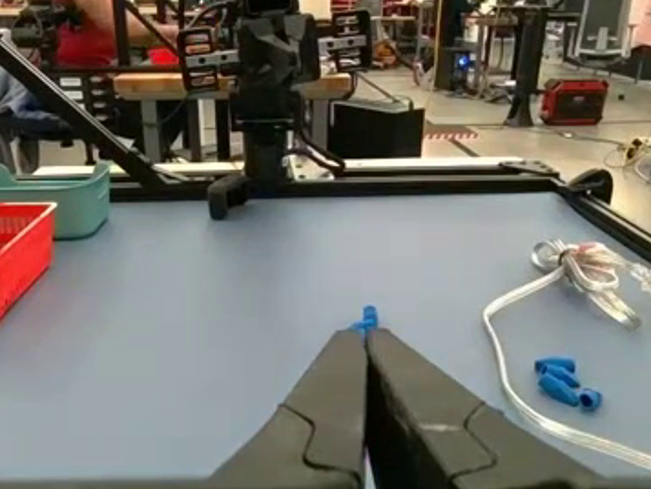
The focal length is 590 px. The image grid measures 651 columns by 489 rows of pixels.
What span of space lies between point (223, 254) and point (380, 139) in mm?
2542

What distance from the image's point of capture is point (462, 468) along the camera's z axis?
2.39 inches

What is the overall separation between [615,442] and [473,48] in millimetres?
4587

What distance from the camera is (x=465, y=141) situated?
390.7 cm

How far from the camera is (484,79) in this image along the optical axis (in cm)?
454.0

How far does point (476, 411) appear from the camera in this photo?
0.074 m

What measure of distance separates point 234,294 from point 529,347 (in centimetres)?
23.3

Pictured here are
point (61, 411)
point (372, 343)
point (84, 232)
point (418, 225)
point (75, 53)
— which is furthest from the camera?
point (75, 53)

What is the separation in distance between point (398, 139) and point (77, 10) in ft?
5.118

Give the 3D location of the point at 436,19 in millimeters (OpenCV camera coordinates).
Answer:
(818, -1666, 4490)

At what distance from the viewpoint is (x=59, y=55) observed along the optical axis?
2.411 m

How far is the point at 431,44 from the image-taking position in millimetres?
4632

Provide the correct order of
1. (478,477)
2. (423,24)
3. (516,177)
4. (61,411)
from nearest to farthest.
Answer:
(478,477), (61,411), (516,177), (423,24)

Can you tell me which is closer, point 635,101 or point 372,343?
point 372,343

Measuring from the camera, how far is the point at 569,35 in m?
4.511

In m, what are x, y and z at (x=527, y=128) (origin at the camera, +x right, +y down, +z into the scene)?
(1.440, -0.824, 4.331)

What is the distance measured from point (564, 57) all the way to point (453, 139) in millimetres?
1335

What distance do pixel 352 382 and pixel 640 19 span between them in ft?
16.164

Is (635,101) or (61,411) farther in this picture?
(635,101)

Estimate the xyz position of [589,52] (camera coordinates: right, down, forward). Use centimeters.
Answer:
(182.6, -132.9, 422.1)

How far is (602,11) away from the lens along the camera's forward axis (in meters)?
4.127

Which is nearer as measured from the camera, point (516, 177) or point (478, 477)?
point (478, 477)

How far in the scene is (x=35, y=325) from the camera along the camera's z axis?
0.439m
